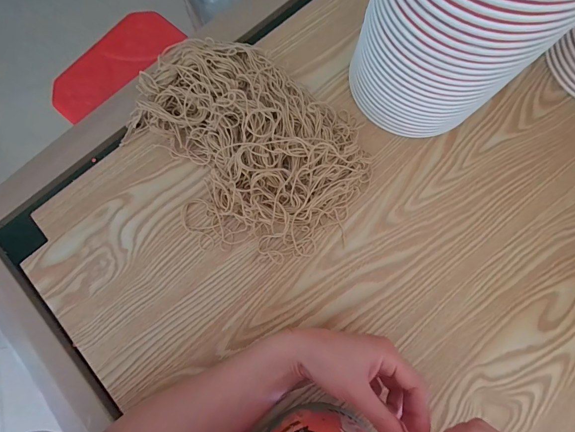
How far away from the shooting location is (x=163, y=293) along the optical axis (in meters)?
0.34

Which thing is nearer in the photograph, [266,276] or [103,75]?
[266,276]

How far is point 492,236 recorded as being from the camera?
35.3 cm

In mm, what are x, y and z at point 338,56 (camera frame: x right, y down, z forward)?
(67, -209, 395)

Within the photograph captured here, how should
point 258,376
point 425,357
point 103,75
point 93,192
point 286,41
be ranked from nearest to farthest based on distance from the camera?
point 258,376 < point 425,357 < point 93,192 < point 286,41 < point 103,75

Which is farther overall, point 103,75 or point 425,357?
point 103,75

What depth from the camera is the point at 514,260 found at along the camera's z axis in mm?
348

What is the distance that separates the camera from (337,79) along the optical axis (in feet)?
1.28

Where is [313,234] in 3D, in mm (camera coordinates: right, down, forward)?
(30, 22, 351)

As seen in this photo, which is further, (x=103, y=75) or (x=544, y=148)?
(x=103, y=75)

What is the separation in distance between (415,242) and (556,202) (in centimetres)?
17.7

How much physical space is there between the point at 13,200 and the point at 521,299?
603 millimetres

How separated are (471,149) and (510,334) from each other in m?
0.22

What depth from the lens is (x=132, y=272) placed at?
0.34m

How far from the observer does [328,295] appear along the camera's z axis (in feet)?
1.12

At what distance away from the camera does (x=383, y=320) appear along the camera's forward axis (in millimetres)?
335

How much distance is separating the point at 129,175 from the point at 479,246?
1.385ft

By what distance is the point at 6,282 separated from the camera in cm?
37.4

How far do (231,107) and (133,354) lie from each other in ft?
0.96

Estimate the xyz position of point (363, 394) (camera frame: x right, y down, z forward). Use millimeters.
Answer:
(61, 144, 244)

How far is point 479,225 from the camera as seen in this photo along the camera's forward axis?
35.5 centimetres

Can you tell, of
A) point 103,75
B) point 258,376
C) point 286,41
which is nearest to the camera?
point 258,376

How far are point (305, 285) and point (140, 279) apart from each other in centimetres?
18.9
